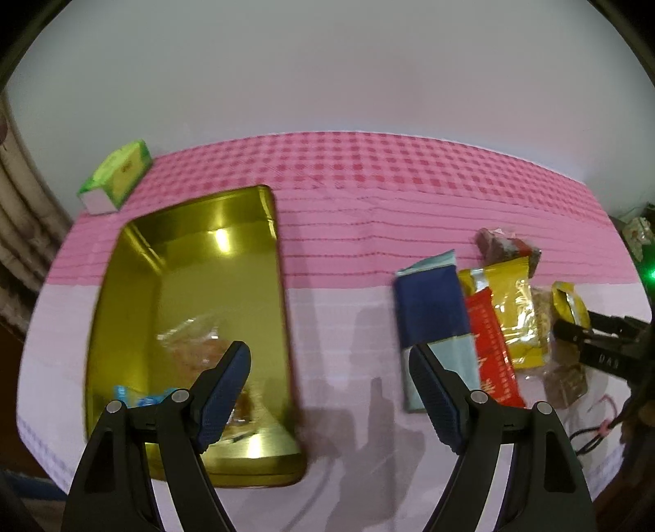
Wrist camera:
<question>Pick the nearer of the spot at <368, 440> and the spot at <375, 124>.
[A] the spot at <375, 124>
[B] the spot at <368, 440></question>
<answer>[B]</answer>
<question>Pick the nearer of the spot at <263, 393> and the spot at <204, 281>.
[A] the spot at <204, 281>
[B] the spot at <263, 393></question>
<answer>[B]</answer>
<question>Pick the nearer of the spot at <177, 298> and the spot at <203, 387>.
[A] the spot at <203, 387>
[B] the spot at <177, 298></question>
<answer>[A]</answer>
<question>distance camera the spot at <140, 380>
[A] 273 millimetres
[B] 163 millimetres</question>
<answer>[B]</answer>
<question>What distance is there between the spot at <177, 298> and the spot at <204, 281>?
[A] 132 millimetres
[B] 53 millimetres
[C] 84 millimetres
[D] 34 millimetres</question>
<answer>[D]</answer>
